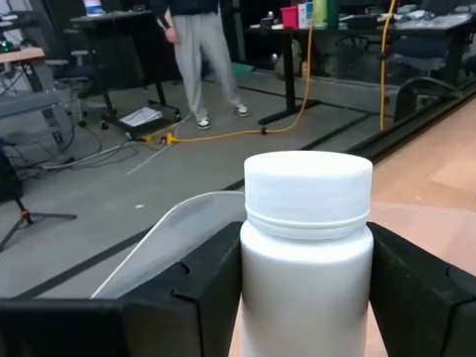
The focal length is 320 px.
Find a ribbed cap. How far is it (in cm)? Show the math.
Position in the image: (306, 186)
Endpoints: (245, 189), (370, 189)
Apparent span = 370 − 245 = 125 px
Real span ≈ 3.6 cm
Distance = focal length × real span / apparent span = 320 × 3.6 / 125 = 9.2 cm
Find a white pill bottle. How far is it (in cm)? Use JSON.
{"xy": [306, 241], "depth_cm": 8.8}
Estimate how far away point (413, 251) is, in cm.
8.0
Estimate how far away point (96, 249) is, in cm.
148.6
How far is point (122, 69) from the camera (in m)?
3.302
